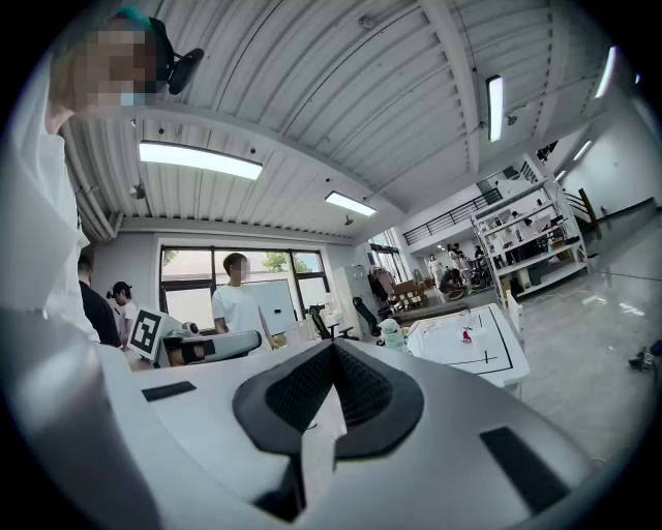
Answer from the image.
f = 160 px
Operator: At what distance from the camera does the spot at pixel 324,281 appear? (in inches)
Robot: Its depth is about 165.0 inches.
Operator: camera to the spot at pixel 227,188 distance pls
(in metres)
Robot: Around 1.841 metres.
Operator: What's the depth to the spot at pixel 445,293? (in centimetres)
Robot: Around 373.7 centimetres.
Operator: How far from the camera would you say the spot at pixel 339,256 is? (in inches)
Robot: 178.6 inches from the camera.
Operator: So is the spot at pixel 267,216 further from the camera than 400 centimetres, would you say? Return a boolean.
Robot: false
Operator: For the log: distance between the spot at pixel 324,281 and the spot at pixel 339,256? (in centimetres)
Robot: Approximately 88.1 centimetres.
